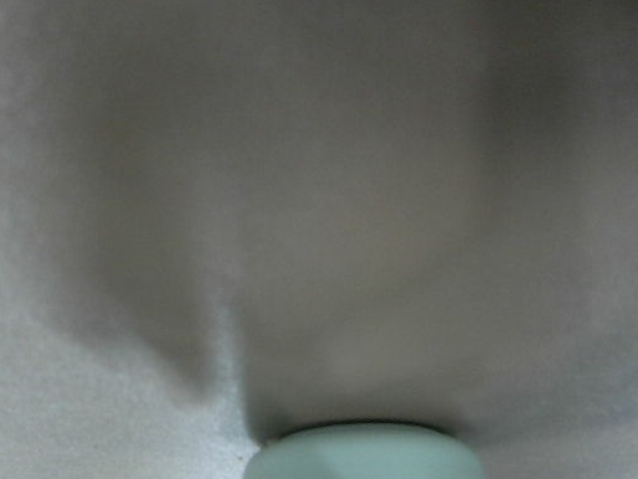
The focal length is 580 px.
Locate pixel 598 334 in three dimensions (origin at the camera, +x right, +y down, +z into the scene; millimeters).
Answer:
(44, 15, 90)

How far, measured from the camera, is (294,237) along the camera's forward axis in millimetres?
65

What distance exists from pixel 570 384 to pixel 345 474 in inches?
1.80

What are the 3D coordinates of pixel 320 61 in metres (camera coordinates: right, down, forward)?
(0.000, -0.015, 0.049)

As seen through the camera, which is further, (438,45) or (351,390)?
(351,390)

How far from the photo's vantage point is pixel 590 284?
76mm

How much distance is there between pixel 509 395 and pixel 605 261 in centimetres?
5.0

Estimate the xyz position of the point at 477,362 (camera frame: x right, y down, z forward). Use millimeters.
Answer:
(27, 21, 98)

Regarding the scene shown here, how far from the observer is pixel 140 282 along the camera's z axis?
0.072 metres

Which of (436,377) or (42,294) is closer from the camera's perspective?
(42,294)

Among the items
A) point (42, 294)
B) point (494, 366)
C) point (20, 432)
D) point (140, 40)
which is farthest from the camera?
point (20, 432)

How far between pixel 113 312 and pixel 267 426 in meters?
0.058

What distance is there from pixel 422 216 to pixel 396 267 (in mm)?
11

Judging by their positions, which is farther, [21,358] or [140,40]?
[21,358]

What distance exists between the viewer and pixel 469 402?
11.5 centimetres

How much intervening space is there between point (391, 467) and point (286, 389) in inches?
1.06

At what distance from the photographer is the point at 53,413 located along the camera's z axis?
0.377ft

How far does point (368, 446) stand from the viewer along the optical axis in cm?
11.5

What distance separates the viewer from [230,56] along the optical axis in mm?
48

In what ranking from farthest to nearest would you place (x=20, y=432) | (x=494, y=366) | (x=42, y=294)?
(x=20, y=432), (x=494, y=366), (x=42, y=294)

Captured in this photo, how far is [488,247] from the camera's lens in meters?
0.068

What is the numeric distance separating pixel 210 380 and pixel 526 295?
0.055 metres

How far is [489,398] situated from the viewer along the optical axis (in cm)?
11.4
